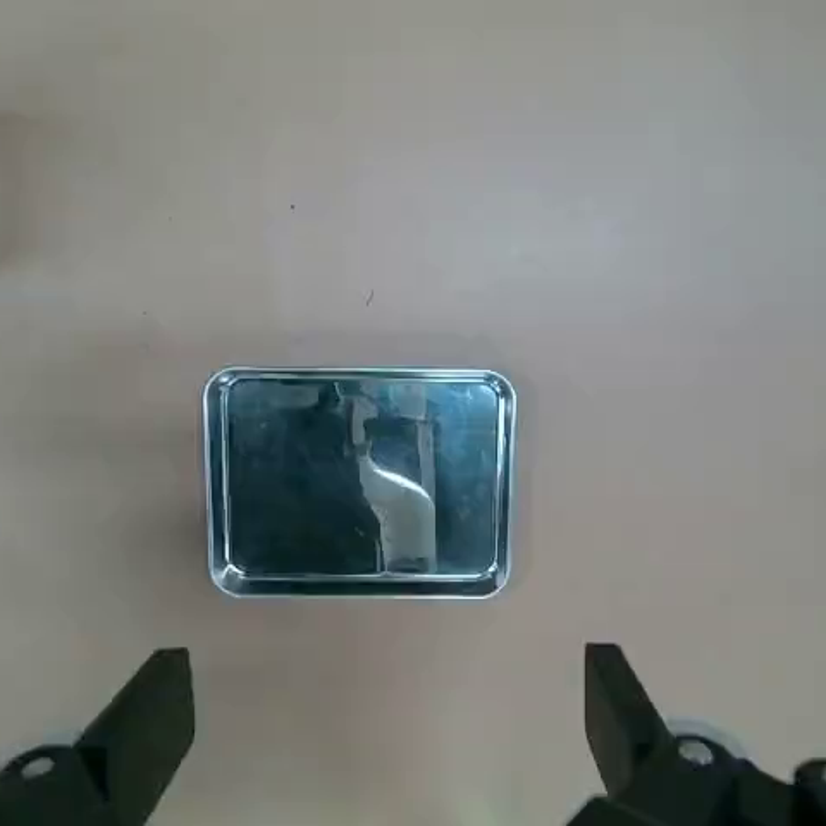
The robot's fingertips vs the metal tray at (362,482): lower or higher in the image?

Lower.

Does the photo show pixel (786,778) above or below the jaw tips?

Below.

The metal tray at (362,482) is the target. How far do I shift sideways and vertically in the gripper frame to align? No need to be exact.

Left 5 centimetres; down 5 centimetres.

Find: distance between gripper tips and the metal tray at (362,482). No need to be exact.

43 centimetres.

